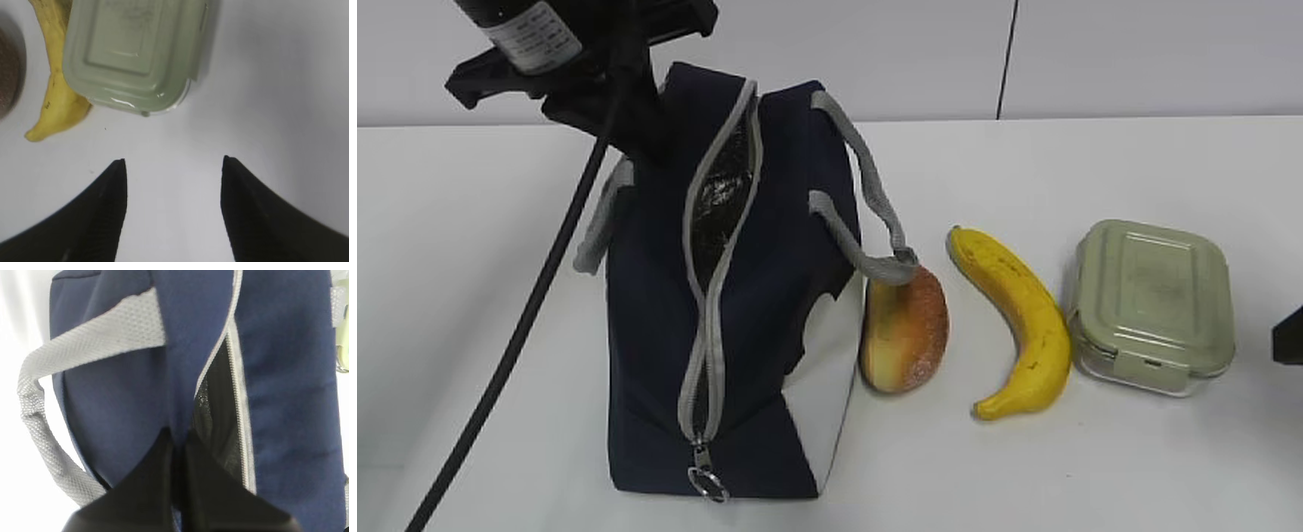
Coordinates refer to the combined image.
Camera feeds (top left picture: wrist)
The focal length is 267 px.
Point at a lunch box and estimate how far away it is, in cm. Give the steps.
Position in the image: (137, 49)
Edges: (63, 57), (200, 57)
Apparent size = 200 − 63 = 137 px
Physical size ≈ 10.6 cm
Distance = focal length × physical size / apparent size = 267 × 10.6 / 137 = 20.7 cm
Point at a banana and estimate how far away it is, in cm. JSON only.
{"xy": [55, 92], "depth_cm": 23.7}
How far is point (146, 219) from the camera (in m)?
0.251
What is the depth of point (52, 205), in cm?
28.3
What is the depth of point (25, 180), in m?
0.293
